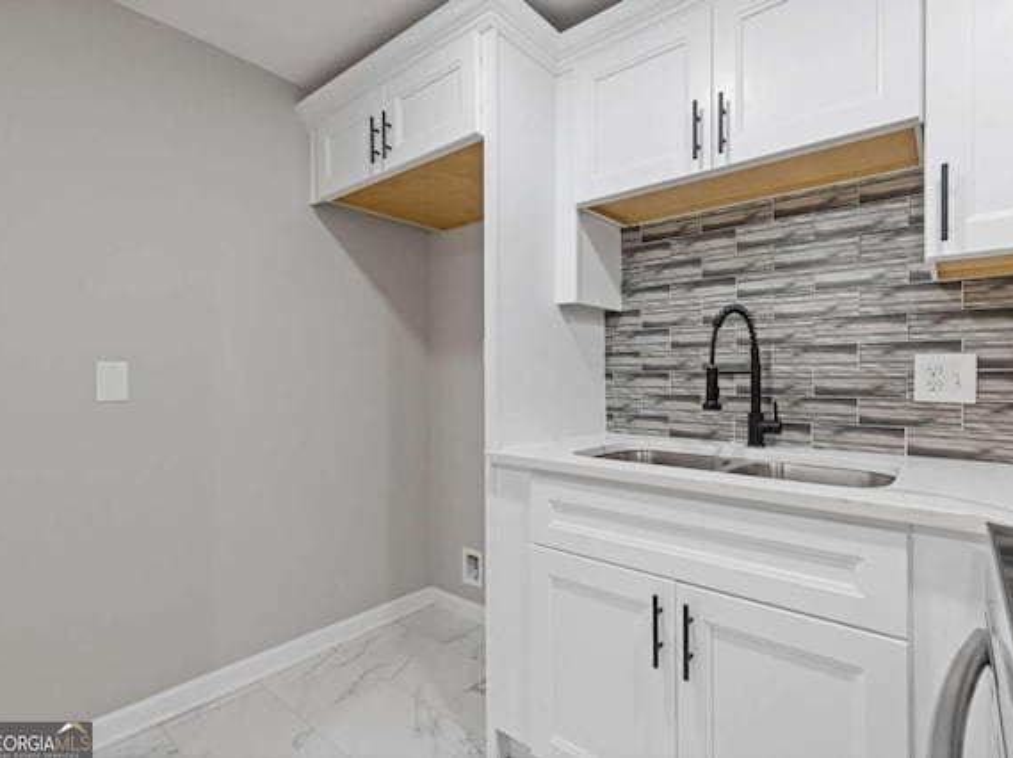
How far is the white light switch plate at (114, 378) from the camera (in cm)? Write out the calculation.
Edges: (112, 360), (112, 402)
Physical size ≈ 13.2 cm
Apparent size = 402 - 360 = 42 px
Focal length ≈ 530 px
Depth = focal length × physical size / apparent size = 530 × 13.2 / 42 = 166.6 cm
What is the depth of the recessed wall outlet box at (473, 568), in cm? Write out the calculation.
Edges: (471, 548), (471, 586)
Physical size ≈ 17.9 cm
Apparent size = 586 - 548 = 38 px
Depth = focal length × physical size / apparent size = 530 × 17.9 / 38 = 249.7 cm
